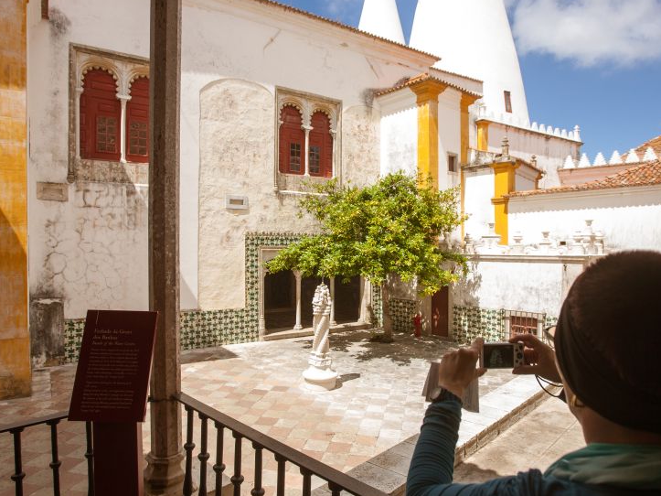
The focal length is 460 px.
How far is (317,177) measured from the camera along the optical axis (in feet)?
39.9

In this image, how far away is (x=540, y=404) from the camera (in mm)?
6530

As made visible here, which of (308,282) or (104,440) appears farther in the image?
(308,282)

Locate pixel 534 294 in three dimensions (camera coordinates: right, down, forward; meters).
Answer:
(4.57, 1.03, 10.00)

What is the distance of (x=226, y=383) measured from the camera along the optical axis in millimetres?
7638

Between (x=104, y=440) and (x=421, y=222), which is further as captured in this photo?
(x=421, y=222)

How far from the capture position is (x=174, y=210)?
111 inches

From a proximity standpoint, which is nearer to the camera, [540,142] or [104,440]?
[104,440]

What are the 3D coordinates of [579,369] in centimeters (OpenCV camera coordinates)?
(45, 22, 81)

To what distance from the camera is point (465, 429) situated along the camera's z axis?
17.2ft

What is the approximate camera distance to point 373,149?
1325cm

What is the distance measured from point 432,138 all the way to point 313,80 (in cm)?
356

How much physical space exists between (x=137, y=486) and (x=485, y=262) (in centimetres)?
992

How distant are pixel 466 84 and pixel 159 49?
54.2 feet

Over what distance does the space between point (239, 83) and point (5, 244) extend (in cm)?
616

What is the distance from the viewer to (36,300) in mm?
8594

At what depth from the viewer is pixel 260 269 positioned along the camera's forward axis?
1109cm

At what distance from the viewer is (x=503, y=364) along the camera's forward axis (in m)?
1.28

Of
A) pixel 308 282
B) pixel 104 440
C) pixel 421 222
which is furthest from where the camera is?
pixel 308 282

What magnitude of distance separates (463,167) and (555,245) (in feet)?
14.6

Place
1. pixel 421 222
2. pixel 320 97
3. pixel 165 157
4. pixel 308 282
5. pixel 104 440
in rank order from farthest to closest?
1. pixel 308 282
2. pixel 320 97
3. pixel 421 222
4. pixel 165 157
5. pixel 104 440

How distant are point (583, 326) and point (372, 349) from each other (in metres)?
9.77

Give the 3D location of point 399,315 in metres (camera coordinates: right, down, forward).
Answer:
(1.93, 1.87, 12.64)
